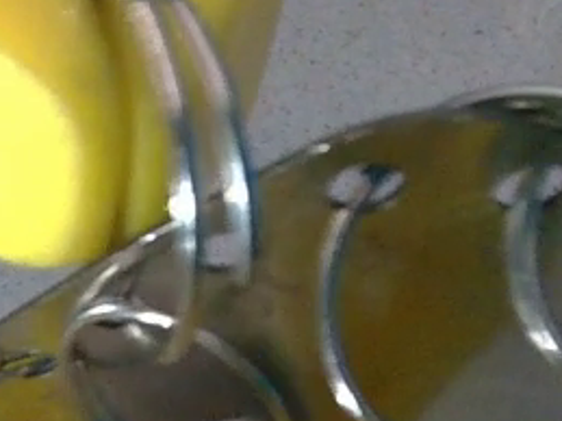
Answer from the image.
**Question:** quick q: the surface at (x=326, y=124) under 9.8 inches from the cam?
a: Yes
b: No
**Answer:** b: No

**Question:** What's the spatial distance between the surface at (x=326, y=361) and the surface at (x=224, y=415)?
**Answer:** 0.4 inches

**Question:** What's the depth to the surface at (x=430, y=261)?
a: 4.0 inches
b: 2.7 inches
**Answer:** b: 2.7 inches

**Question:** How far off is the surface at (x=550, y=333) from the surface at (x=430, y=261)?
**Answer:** 0.5 inches

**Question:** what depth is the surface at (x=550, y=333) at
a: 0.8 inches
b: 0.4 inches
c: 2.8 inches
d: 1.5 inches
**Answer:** c: 2.8 inches

